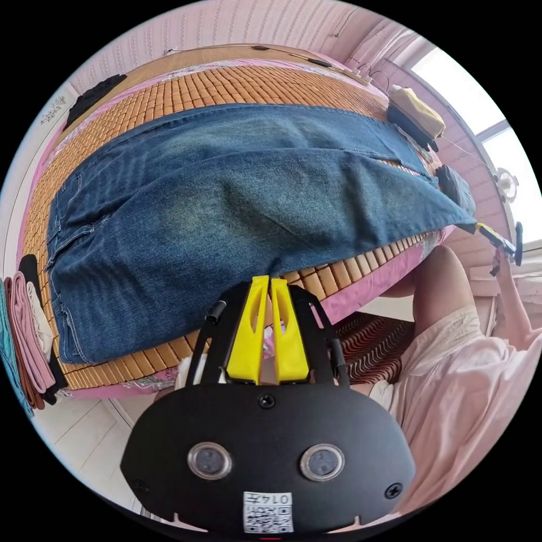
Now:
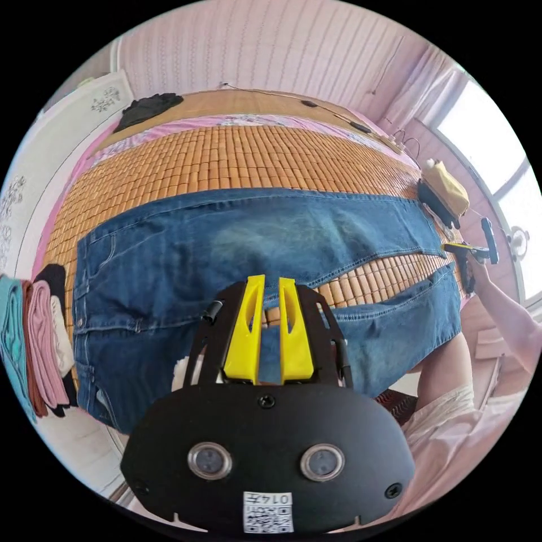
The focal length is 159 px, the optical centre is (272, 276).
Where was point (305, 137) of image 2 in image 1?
[249, 70]
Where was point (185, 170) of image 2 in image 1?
[124, 124]
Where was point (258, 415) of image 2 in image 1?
on the gripper
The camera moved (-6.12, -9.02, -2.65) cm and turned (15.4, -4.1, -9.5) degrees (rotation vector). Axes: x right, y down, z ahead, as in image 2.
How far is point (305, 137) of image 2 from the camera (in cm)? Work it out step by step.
Match in image 1: (249, 70)
Lens distortion: too large to triangulate
Depth by eye ~ 41.6 cm
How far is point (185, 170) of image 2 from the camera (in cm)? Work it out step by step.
Match in image 1: (124, 124)
Lens distortion: too large to triangulate
Depth by eye ~ 28.4 cm
